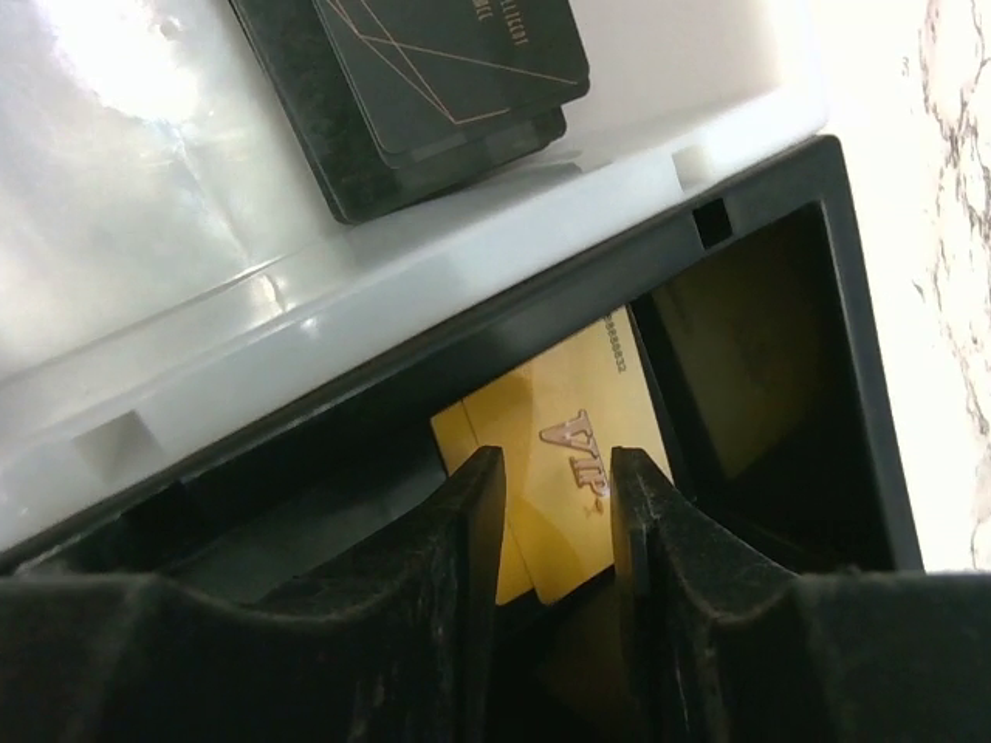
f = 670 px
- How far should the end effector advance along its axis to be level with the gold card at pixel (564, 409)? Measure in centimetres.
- around 3.2 centimetres
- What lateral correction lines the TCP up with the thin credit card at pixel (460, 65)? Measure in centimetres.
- 2.0 centimetres to the left
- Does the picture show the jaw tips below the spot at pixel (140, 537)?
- no
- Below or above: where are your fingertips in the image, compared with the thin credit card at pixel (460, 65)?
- below
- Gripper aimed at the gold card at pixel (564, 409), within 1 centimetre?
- no
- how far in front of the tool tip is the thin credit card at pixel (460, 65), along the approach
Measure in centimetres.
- around 6.1 centimetres
